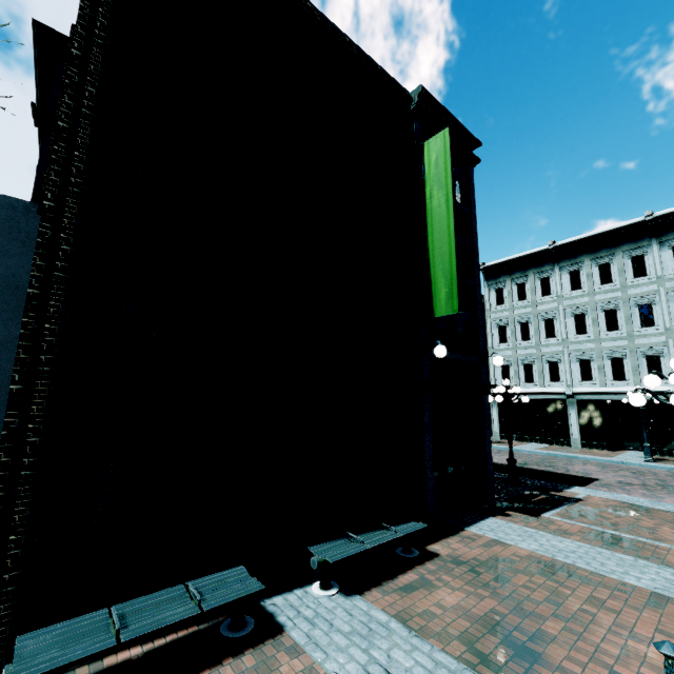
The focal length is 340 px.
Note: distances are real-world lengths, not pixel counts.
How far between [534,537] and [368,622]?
4.83 meters

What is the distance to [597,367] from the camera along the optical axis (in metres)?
20.8

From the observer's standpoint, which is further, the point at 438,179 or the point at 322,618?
the point at 438,179

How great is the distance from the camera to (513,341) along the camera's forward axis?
24.9m

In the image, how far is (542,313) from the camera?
23781 mm

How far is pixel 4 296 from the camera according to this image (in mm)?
8438

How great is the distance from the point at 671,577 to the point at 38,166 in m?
17.3

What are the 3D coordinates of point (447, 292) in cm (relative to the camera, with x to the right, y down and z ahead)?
(272, -111, 834)

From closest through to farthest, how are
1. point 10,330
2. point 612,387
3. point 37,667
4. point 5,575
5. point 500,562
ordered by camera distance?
point 37,667, point 5,575, point 500,562, point 10,330, point 612,387

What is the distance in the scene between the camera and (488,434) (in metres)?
10.1

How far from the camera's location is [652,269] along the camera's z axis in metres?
19.6

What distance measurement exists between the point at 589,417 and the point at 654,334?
5941 mm

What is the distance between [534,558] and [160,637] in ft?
20.9

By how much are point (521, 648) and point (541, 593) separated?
4.94 ft

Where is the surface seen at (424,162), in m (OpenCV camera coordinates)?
(2.45, -4.86, 9.40)

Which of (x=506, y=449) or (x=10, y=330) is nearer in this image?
(x=10, y=330)

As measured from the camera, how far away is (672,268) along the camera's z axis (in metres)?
18.9

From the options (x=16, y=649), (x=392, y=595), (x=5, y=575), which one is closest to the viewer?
(x=16, y=649)

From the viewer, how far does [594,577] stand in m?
5.74

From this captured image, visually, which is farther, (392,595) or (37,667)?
(392,595)

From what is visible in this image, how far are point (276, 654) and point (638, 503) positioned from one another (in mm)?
11500

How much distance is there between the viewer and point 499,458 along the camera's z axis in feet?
58.5

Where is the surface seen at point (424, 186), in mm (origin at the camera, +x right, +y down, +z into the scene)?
(2595, -4429, 9945)
